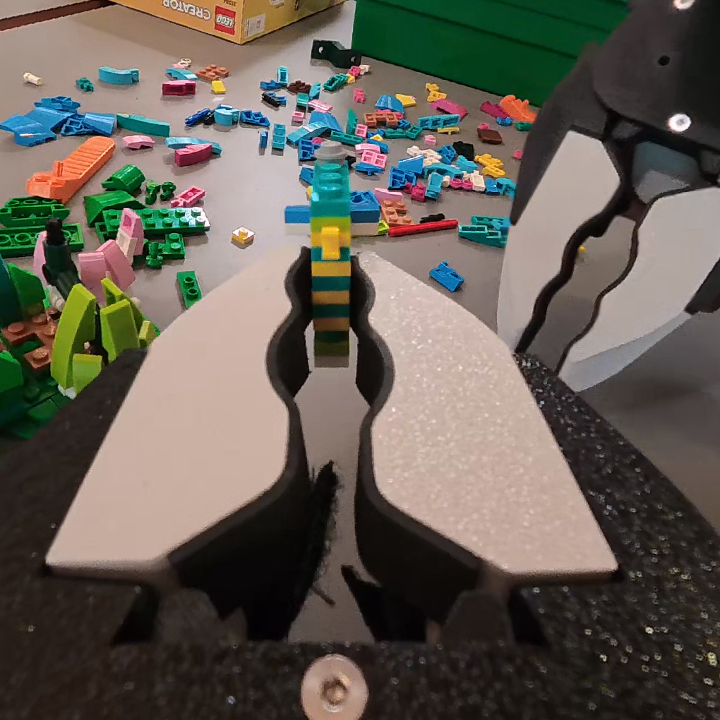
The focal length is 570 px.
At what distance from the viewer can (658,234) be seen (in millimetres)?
199

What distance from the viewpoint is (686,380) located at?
280mm

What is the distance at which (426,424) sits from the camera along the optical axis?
8.3 cm

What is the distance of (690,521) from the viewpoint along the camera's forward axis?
7.4 cm

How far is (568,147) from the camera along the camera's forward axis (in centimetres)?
21.1

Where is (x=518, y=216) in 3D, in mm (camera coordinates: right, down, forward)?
(62, -59, 222)

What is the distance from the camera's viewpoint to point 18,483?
0.07 m

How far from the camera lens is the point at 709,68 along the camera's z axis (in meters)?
0.19

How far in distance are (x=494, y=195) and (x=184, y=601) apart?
1.169ft

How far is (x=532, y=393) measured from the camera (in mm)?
90

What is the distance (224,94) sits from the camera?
1.298 feet

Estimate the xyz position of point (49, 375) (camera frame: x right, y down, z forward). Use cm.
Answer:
(-10.6, 0.3, 18.9)

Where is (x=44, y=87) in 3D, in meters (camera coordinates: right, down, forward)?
(-0.209, -0.183, 0.346)
